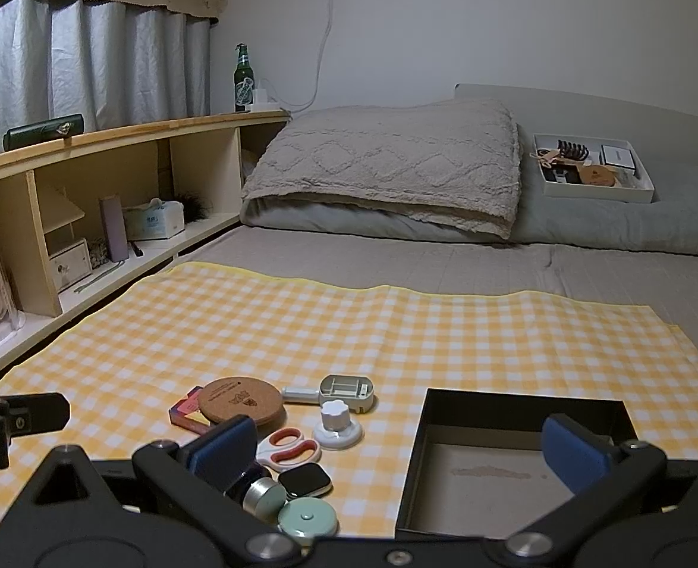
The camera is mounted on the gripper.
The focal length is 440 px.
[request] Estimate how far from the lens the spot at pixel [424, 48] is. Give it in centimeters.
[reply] 149.6 centimeters
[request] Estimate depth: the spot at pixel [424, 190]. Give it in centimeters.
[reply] 112.6 centimeters
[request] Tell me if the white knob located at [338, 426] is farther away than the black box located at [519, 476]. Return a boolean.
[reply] True
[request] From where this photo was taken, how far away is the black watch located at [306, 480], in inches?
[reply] 15.9 inches
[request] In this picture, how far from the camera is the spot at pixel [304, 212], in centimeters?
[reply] 123.2 centimeters
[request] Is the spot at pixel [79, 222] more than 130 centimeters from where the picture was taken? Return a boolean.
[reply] False
